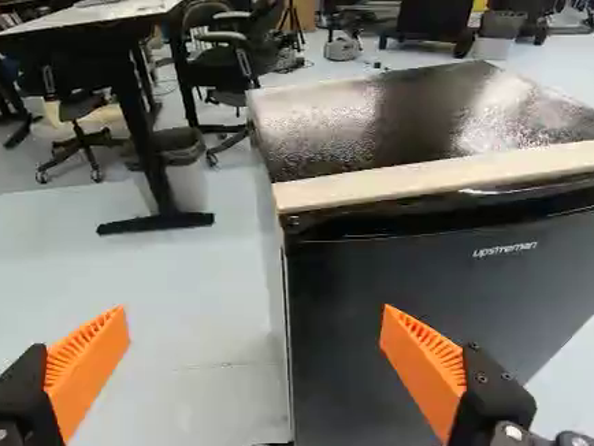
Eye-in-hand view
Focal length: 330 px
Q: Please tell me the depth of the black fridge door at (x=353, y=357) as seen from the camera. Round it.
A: 47 cm from the camera.
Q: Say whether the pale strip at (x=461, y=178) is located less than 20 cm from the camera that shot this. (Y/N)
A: N
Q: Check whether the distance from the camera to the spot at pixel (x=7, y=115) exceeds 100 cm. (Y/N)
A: Y
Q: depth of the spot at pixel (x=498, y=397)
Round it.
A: Around 12 cm.
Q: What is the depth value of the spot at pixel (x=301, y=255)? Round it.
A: Roughly 33 cm.
